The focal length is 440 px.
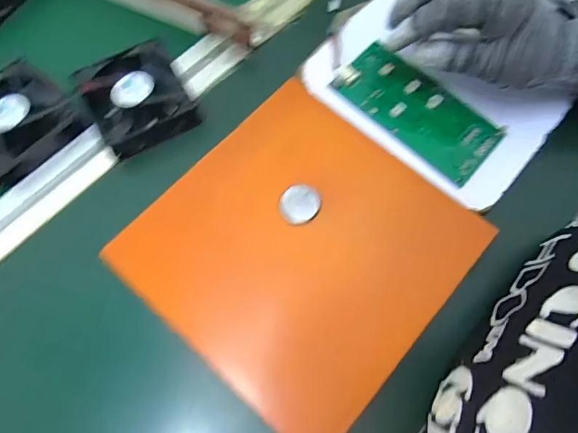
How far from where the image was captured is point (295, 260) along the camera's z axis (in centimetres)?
31.6

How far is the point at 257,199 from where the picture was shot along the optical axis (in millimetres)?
323

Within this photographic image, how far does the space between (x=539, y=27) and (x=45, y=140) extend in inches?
14.63

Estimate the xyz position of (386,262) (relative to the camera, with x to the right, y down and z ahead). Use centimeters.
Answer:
(7.1, 3.3, 31.5)

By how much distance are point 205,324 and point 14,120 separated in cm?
22.4

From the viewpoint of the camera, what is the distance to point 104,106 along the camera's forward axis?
361 millimetres

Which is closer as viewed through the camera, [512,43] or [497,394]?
[497,394]

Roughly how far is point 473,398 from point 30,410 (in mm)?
448

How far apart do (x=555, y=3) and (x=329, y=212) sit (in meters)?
0.304

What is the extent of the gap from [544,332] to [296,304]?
15.1 centimetres

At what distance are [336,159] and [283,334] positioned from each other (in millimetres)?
135

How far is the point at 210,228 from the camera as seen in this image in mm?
314

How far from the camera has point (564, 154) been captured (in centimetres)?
41.7

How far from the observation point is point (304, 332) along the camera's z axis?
0.984 feet

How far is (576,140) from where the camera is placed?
405mm

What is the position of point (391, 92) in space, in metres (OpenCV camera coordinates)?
(0.084, -0.102, 0.354)

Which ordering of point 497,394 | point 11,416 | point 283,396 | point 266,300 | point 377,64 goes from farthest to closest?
1. point 11,416
2. point 377,64
3. point 266,300
4. point 283,396
5. point 497,394

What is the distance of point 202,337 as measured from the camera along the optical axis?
28.9cm

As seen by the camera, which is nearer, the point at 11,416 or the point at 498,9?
the point at 498,9

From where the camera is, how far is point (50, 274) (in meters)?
0.514

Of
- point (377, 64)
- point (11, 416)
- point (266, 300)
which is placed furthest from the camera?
point (11, 416)

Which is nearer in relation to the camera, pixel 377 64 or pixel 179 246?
pixel 179 246

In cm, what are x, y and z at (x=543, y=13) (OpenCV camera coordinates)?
(16.8, -13.4, 28.1)
